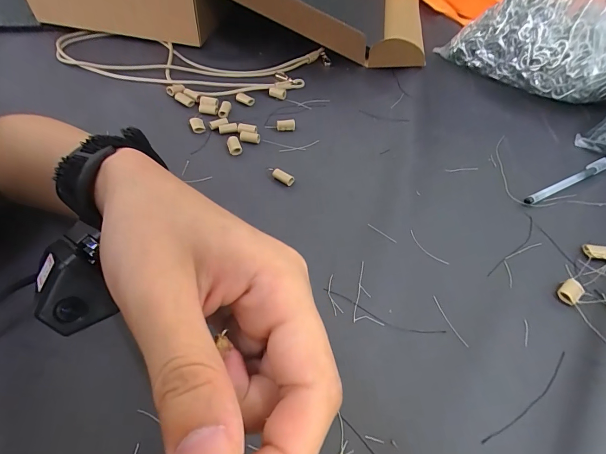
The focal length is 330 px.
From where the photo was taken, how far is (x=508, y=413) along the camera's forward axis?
0.212m

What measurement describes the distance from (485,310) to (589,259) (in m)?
0.123

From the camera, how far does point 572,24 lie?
406 millimetres

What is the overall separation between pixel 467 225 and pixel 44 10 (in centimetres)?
63.9

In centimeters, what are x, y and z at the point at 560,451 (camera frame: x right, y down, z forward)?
(15.0, 13.1, 19.6)

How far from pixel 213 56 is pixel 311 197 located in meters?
0.264

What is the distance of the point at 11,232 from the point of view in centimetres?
22.9

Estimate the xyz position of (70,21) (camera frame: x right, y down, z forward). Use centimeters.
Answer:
(-33.8, -29.9, 47.8)

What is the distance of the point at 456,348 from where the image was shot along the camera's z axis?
236mm

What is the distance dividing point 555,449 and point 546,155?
1.016ft

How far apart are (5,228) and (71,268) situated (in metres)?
0.139

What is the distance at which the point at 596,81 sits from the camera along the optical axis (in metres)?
0.399

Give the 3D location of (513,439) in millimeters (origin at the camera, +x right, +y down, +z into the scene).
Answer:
(126, 128, 202)

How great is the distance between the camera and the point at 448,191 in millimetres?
337

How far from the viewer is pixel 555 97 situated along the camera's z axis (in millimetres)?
428

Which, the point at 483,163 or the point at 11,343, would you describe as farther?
the point at 483,163

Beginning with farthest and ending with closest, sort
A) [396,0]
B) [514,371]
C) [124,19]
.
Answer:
[396,0]
[124,19]
[514,371]

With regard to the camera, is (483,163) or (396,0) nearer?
(483,163)

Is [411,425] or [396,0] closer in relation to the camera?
[411,425]

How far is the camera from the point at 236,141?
34.6cm

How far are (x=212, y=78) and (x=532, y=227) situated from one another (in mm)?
407

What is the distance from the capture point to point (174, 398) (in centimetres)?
8.0

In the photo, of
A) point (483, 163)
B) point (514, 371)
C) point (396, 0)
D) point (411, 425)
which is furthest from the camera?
point (396, 0)
